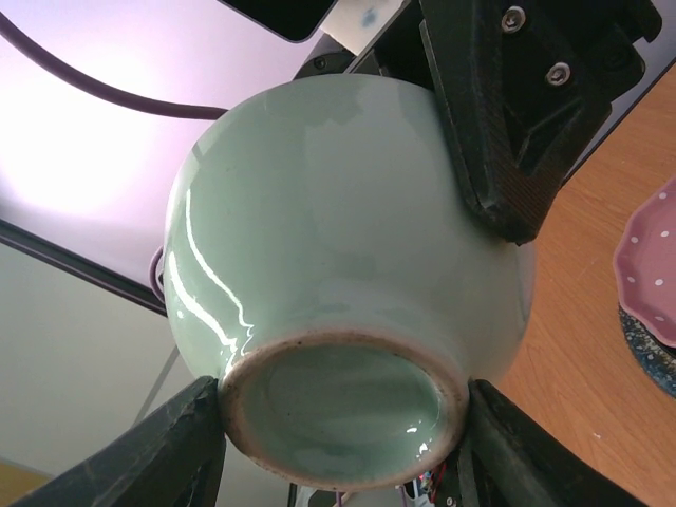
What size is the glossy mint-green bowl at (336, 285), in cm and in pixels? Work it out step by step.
Real span: about 9.5 cm
Edge pixels: (230, 112), (450, 450)
Span in pixels = sqrt((450 - 230)^2 + (450 - 112)^2) = 403 px
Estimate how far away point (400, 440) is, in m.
0.09
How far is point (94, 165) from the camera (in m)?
0.71
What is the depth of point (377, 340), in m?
0.07
